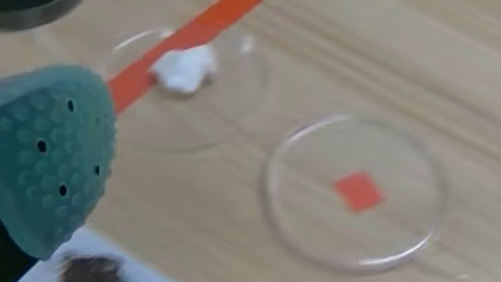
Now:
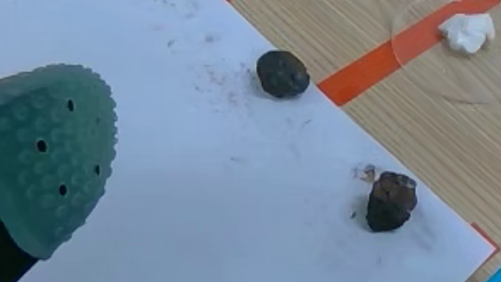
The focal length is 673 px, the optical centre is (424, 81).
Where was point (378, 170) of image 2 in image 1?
[72, 256]
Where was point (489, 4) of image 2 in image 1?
[211, 33]
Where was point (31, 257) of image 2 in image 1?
on the gripper
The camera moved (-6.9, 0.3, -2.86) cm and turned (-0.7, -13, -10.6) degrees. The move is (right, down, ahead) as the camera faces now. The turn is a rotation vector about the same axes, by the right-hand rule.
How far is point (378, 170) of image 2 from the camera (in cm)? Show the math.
Match in image 1: (72, 256)
Lens distortion: small
With the camera's turn undone = (72, 256) rotated by (0.7, 13, 10.6) degrees = (226, 184)
Parallax in x = 226 - 378 = -152 px
Pixels from centre = 226 - 424 = -198 px
Depth = (focal length × move right - pixels from centre × move ahead) / parallax = (673 × (-6.9) - (-198) × (-2.86)) / (-152) = (-4643.7 - 566.28) / (-152) = -5209.98 / (-152) = 34.3 cm
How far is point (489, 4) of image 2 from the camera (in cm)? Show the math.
Match in image 1: (211, 33)
Lens distortion: small
With the camera's turn undone = (211, 33) rotated by (0.7, 13, 10.6) degrees = (382, 4)
Parallax in x = 382 - 489 = -107 px
Pixels from centre = 382 - 424 = -42 px
Depth = (focal length × move right - pixels from centre × move ahead) / parallax = (673 × (-6.9) - (-42) × (-2.86)) / (-107) = (-4643.7 - 120.12) / (-107) = -4763.82 / (-107) = 44.5 cm
